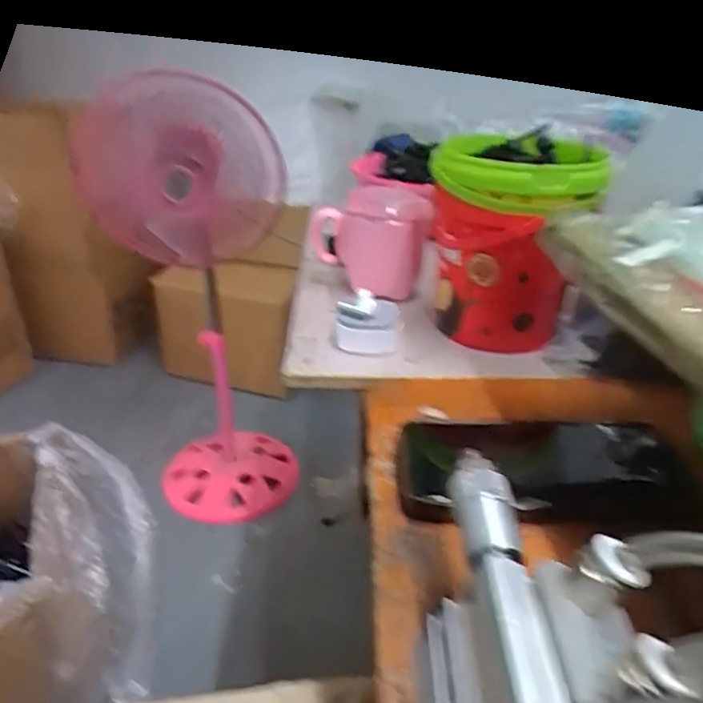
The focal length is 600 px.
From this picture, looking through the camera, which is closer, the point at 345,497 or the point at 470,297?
the point at 470,297

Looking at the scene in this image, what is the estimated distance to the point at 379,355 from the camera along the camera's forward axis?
1.588ft

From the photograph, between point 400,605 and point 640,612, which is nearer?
point 640,612

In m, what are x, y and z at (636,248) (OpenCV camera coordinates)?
(0.140, -0.051, 0.294)

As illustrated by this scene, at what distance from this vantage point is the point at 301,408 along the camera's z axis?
1628 millimetres

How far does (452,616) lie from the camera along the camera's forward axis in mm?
197

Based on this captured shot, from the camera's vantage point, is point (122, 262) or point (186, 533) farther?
point (122, 262)

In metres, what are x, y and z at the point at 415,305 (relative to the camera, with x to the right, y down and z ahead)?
(0.061, -0.044, 0.575)

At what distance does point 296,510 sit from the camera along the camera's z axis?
1329 millimetres

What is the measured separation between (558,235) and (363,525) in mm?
1050

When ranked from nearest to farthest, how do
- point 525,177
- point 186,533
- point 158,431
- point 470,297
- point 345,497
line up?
point 525,177 → point 470,297 → point 186,533 → point 345,497 → point 158,431

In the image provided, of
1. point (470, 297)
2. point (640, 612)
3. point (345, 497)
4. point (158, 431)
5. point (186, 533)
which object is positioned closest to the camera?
point (640, 612)

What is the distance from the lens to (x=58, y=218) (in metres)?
1.622

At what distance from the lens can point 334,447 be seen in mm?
1587

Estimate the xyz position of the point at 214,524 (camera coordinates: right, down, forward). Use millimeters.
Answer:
(-298, 377, 1302)

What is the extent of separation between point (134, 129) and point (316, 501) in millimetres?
850

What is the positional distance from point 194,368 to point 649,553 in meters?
1.659

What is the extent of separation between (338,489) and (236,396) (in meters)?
0.449

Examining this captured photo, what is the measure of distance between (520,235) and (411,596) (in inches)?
10.25

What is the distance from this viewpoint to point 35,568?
61.6 cm

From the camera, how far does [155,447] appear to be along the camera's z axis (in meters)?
1.833

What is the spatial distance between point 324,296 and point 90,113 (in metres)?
0.735

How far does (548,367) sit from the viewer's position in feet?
1.609
